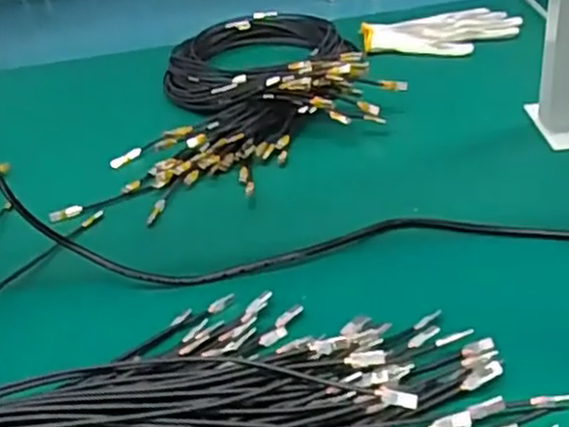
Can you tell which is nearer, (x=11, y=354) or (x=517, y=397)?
(x=517, y=397)

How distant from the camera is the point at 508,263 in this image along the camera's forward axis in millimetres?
564

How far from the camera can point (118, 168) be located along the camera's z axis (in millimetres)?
799

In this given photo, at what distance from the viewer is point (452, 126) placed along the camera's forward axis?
77.6cm

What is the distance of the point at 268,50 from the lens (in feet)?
3.527

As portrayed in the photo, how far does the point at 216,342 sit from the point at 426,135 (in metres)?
0.361

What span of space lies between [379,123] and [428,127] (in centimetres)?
5.3

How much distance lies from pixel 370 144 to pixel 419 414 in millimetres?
376

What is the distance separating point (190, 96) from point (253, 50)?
0.694 ft

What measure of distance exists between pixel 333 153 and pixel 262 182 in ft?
0.285

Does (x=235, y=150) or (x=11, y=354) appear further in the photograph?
(x=235, y=150)

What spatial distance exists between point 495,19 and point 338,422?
0.725 m

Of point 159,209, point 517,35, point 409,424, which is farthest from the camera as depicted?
point 517,35

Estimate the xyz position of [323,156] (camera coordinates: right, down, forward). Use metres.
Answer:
(0.039, -0.058, 0.749)

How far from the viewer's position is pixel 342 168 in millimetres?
732

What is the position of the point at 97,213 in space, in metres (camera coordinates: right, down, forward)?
(-0.187, 0.000, 0.715)

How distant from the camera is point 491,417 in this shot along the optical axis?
1.430 feet

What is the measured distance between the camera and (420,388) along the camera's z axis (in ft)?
1.511

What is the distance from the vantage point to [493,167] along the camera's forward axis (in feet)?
2.379

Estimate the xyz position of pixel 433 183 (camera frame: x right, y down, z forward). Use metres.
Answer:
(0.144, -0.030, 0.716)

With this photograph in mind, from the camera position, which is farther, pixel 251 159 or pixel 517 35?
pixel 517 35

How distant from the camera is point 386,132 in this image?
0.780 m

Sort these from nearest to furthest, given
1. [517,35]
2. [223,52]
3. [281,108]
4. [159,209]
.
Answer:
[159,209], [281,108], [517,35], [223,52]
